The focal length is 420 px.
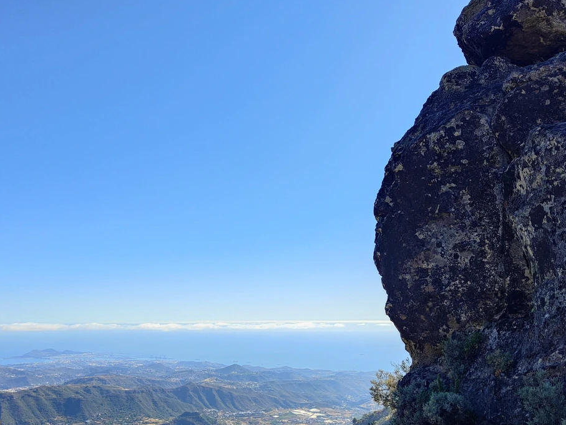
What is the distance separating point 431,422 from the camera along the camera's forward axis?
7.50m

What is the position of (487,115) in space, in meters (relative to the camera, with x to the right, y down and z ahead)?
(5.41, -2.55, 10.66)

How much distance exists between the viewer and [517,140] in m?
9.69

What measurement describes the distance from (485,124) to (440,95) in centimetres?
294

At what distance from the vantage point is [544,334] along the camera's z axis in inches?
278

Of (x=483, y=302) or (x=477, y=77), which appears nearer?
(x=483, y=302)

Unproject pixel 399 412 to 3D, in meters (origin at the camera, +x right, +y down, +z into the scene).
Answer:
(2.60, 4.46, 9.07)

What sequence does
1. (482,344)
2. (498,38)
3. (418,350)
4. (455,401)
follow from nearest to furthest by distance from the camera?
(455,401)
(482,344)
(418,350)
(498,38)

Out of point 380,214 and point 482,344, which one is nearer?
point 482,344

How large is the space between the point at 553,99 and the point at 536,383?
6.61 metres

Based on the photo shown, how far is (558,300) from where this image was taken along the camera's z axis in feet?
22.9

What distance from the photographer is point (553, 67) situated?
980 cm

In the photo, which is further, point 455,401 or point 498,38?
point 498,38

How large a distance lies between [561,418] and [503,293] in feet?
13.6

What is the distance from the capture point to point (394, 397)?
9.64 meters

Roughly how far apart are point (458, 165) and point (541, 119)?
7.05 ft

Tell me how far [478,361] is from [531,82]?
687 centimetres

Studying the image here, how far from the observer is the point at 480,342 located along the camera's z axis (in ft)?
29.0

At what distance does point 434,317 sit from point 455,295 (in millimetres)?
774

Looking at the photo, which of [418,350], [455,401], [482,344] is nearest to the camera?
[455,401]

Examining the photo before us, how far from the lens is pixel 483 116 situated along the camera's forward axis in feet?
34.9

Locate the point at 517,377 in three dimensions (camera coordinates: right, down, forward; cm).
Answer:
(415, 292, 703)

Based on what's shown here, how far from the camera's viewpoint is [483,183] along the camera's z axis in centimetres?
1014
